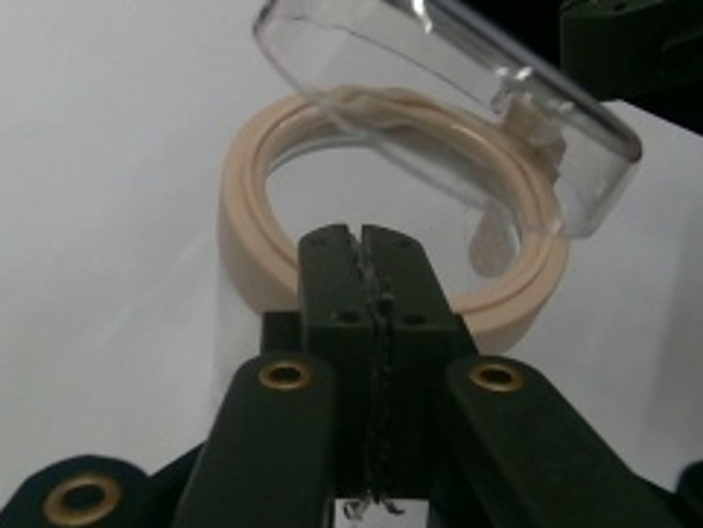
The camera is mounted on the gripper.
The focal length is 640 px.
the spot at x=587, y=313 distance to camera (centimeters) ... 26.0
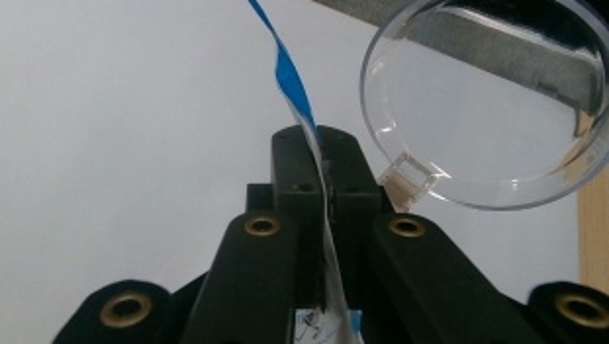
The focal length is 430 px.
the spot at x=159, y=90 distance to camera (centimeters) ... 29.1
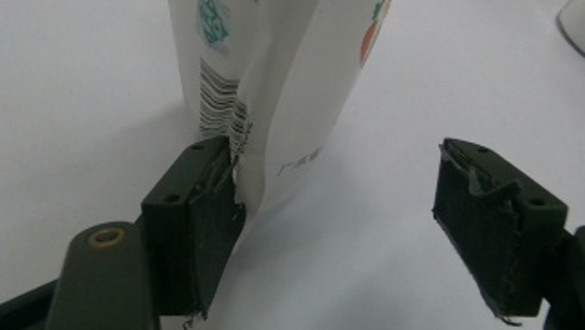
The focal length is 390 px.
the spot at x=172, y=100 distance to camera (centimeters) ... 14.6
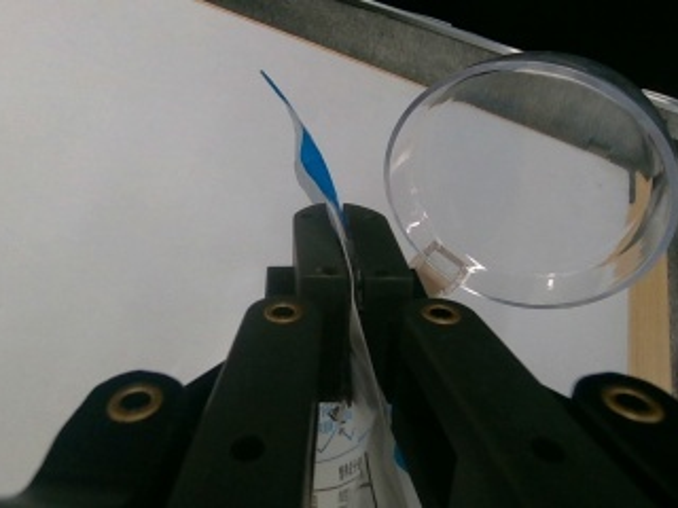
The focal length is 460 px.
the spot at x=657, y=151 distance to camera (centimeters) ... 11.3
